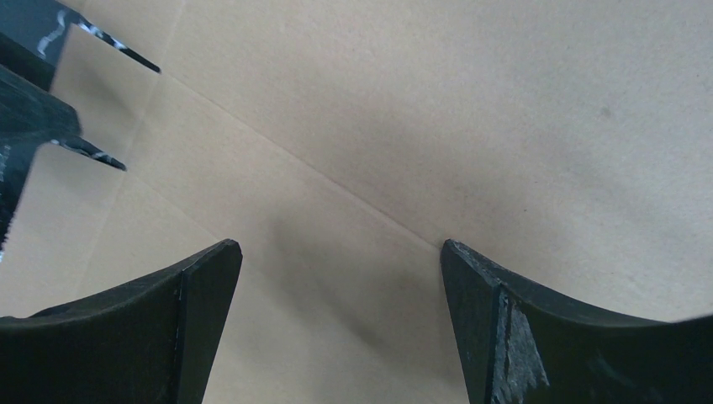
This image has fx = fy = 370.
Question: Camera-to-point 504,190 range?
Answer: About 14.4cm

Question: Need depth of point 548,369 from the camera.
Answer: About 6.9cm

Question: Which sits in front relative to the camera, point 546,252 or point 298,73?
Answer: Point 546,252

